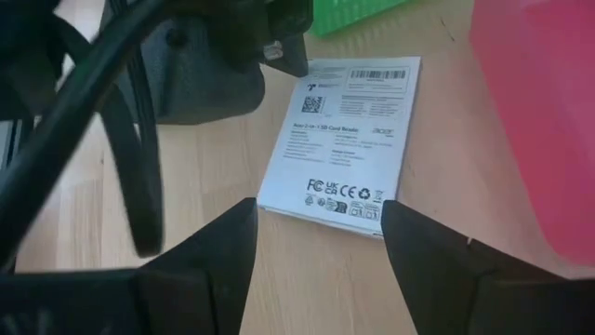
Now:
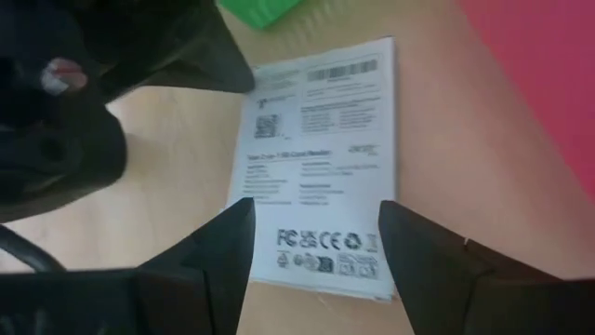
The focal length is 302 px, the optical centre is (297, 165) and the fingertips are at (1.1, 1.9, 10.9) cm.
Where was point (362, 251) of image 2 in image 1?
[369, 201]
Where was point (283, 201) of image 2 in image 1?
[316, 159]
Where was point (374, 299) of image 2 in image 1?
[371, 234]
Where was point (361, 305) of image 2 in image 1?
[361, 237]
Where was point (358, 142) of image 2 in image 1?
[380, 126]
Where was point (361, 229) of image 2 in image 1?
[372, 186]
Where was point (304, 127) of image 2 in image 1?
[342, 109]
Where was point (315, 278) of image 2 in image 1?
[331, 215]
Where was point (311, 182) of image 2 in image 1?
[341, 149]
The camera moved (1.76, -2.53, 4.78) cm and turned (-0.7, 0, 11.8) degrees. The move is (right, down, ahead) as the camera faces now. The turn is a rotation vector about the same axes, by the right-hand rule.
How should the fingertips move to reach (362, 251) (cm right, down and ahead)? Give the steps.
Match in image 1: (369, 201)
Lens distortion: small
Without the rotation = (369, 201) rotated by (0.7, 0, -11.8) degrees = (374, 182)
Shift in y = 182 - 251 = -69 px
Pixels from centre = 182 - 165 = 17 px
Depth = (focal length * move down - pixels from centre * move ahead) / shift = (302 * (-2.53) - 17 * 4.78) / (-69) = (-764.06 - 81.26) / (-69) = -845.32 / (-69) = 12.3 cm
Right of the camera = (x - centre x) * depth / focal length = (362 - 297) * 12.3 / 302 = 2.6 cm
Down from the camera = (y - centre y) * depth / focal length = (251 - 165) * 12.3 / 302 = 3.5 cm
From the fingertips = (right, down, depth) - fingertips = (2.6, 3.5, 12.3) - (1.1, 1.9, 10.9) = (1.5, 1.6, 1.4) cm
Between the fingers? no
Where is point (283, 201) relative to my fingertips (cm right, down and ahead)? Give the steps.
Match in image 1: (316, 159)
Lens distortion: small
Without the rotation = (316, 159) rotated by (0.7, 0, -11.8) degrees = (314, 152)
Shift in y = 152 - 201 = -49 px
Pixels from centre = 152 - 165 = -13 px
Depth = (focal length * move down - pixels from centre * move ahead) / shift = (302 * (-2.53) - (-13) * 4.78) / (-49) = (-764.06 - (-62.14)) / (-49) = -701.92 / (-49) = 14.3 cm
Right of the camera = (x - centre x) * depth / focal length = (283 - 297) * 14.3 / 302 = -0.7 cm
Down from the camera = (y - centre y) * depth / focal length = (201 - 165) * 14.3 / 302 = 1.7 cm
From the fingertips = (right, down, depth) - fingertips = (-0.7, 1.7, 14.3) - (1.1, 1.9, 10.9) = (-1.8, -0.2, 3.4) cm
Between the fingers? no
